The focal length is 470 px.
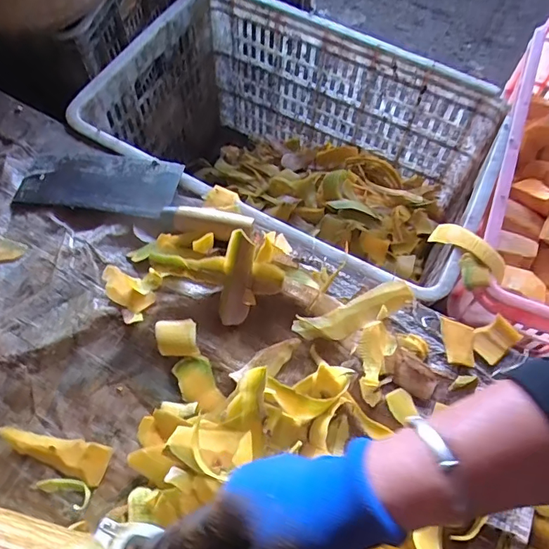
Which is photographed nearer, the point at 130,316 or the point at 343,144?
the point at 130,316

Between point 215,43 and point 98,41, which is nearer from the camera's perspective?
point 98,41

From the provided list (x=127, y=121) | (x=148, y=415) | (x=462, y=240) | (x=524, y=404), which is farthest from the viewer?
(x=127, y=121)

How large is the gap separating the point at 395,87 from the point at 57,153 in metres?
0.478

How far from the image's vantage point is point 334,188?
28.39 inches

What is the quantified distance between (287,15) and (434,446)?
63.4 cm

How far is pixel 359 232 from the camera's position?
0.681 metres

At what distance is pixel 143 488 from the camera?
0.390 meters

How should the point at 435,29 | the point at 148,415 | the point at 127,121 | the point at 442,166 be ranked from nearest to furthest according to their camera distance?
the point at 148,415, the point at 127,121, the point at 442,166, the point at 435,29

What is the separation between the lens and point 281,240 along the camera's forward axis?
51.3 centimetres

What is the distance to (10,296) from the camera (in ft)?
1.547

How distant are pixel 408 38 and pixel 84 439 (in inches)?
39.76

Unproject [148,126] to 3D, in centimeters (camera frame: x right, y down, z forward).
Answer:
(-19.4, -22.9, 73.9)

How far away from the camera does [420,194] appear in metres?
0.806

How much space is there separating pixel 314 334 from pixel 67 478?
0.249 meters

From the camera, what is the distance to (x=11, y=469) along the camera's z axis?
39.8 cm

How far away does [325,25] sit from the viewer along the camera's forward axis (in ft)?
2.220

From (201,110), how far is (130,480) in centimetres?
67.3

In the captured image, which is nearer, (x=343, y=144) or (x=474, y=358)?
(x=474, y=358)

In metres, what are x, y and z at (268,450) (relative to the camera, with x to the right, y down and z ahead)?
(-0.005, 0.148, 0.393)

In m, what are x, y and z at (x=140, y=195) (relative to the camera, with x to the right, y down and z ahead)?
(-0.147, -0.087, 0.525)

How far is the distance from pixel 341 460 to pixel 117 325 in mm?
257

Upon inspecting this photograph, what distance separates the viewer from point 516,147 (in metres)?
0.588
